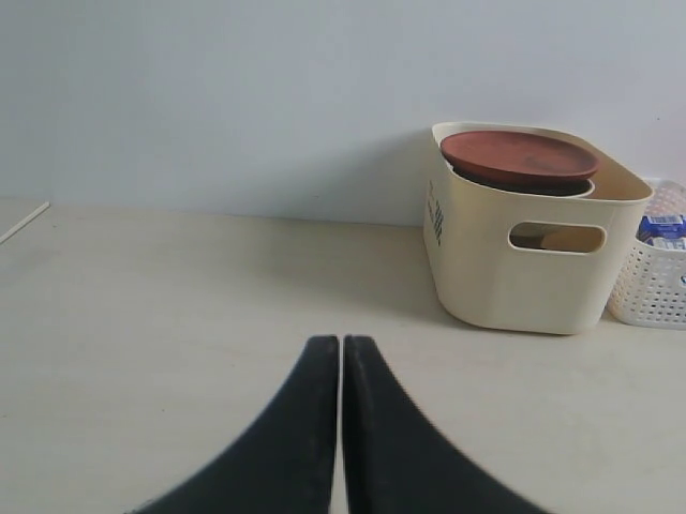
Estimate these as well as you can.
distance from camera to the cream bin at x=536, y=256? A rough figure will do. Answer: 447 millimetres
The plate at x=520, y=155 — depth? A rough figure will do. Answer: 500 millimetres
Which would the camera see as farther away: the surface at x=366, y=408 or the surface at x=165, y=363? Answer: the surface at x=165, y=363
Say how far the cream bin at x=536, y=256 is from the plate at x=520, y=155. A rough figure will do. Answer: 107 millimetres
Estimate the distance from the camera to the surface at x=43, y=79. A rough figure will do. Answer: 575 millimetres
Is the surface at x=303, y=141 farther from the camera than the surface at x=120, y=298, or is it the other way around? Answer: the surface at x=303, y=141
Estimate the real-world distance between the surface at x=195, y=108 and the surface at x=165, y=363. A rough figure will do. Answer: 297 millimetres
